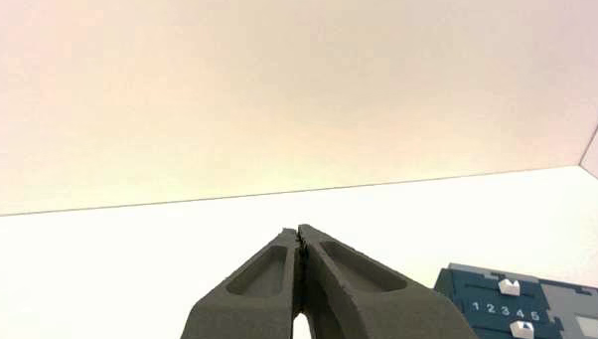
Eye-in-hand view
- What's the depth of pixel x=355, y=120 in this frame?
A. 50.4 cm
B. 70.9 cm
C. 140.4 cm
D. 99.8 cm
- B
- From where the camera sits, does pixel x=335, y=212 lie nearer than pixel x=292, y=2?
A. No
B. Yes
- A
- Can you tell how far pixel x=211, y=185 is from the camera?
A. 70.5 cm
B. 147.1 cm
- A
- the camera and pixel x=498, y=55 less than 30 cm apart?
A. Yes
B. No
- B
